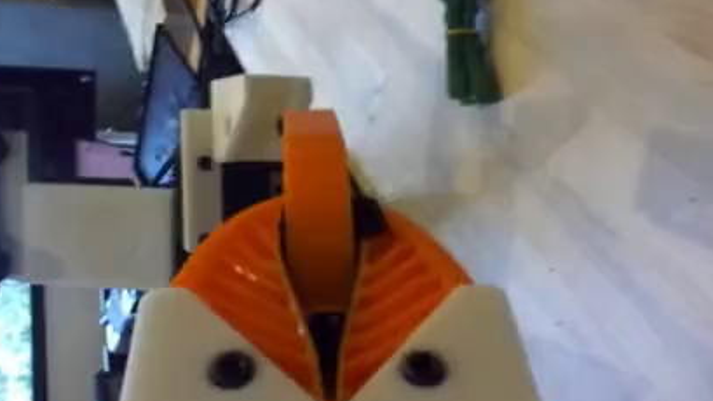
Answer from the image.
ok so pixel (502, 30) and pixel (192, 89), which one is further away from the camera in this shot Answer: pixel (192, 89)
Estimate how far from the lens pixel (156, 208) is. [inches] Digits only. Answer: 13.6
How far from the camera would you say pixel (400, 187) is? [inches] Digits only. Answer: 20.7
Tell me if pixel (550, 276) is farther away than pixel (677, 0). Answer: Yes.
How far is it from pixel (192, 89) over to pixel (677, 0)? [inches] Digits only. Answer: 35.5
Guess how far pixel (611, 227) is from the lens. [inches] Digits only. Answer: 13.4
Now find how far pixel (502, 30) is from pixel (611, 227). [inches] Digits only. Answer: 6.0
